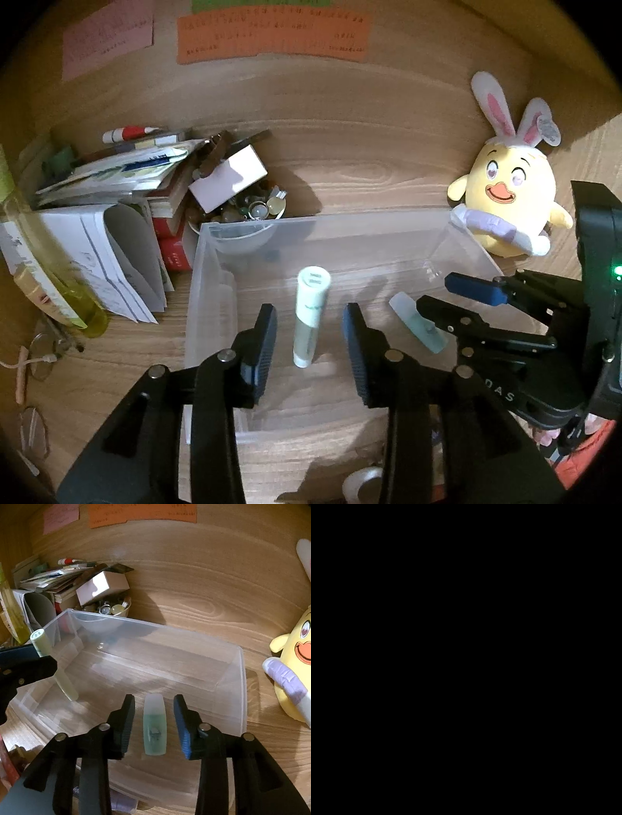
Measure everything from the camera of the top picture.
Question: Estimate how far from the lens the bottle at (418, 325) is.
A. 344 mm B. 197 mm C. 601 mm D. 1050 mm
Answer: B.

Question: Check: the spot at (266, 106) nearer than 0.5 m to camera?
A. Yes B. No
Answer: A.

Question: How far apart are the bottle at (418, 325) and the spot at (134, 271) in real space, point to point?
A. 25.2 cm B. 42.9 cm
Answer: A.

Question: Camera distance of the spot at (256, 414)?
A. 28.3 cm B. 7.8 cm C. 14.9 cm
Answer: C.

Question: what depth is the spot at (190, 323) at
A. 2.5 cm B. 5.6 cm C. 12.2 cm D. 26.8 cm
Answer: C.

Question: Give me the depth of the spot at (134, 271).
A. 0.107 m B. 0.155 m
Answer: B.

